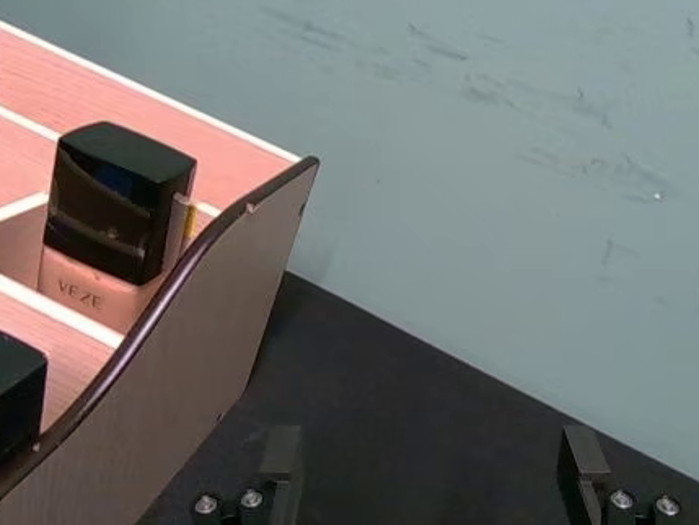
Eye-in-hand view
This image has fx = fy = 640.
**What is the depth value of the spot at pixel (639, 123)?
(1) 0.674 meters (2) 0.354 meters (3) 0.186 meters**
2

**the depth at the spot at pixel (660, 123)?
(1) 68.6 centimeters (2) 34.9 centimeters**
2

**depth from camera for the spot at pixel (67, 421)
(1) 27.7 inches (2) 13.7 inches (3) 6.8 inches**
3

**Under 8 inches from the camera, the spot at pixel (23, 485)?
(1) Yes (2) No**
1

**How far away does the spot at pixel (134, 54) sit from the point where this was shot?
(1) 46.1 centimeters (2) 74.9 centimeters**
1

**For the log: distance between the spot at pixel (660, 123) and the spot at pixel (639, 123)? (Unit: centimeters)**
1.1 centimeters.

